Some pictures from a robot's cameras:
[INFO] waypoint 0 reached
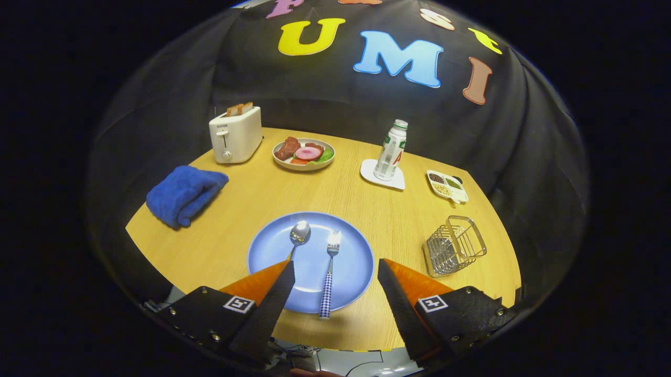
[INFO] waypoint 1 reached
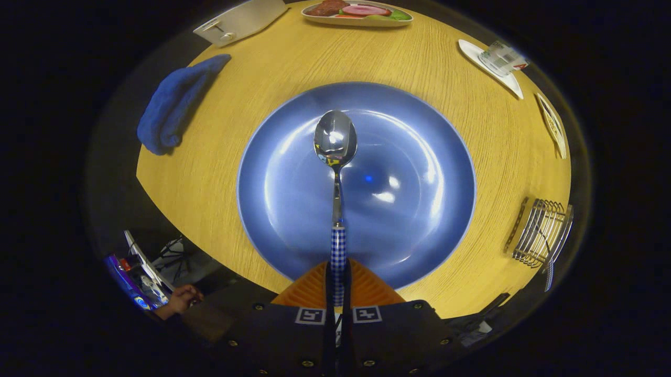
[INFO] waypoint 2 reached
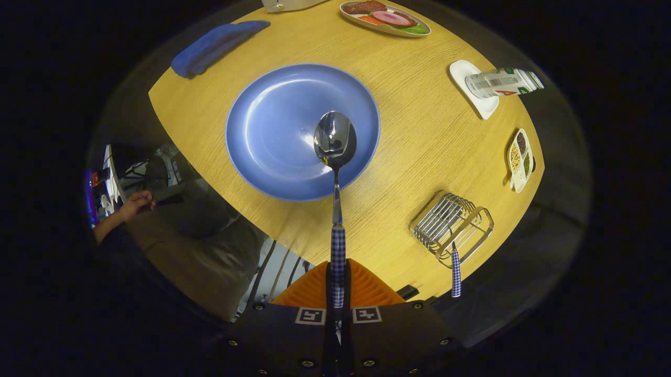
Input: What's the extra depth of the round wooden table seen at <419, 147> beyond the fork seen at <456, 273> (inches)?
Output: 2.1
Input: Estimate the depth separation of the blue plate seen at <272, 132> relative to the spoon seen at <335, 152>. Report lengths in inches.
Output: 1.6
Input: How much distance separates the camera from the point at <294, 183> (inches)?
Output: 9.0
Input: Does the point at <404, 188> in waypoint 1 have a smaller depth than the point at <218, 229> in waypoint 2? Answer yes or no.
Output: Yes
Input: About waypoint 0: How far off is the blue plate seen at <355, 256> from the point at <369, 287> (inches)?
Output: 2.6
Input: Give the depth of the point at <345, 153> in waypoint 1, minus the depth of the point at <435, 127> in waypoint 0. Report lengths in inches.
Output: -16.8
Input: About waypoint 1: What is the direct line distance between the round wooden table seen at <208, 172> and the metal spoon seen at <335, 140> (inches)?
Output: 6.4
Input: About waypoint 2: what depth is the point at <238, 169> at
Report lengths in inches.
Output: 7.4
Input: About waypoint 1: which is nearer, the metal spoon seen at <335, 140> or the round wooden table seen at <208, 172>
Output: metal spoon
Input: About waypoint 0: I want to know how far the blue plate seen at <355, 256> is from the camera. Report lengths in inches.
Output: 10.8
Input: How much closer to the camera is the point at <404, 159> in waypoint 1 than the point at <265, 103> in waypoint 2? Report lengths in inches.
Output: 1.9
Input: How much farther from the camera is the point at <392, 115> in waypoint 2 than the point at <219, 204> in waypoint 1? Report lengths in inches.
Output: 1.9
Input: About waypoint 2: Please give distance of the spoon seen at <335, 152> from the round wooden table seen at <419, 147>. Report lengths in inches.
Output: 5.7
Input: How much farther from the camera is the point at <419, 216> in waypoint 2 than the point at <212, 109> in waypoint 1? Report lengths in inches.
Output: 4.1
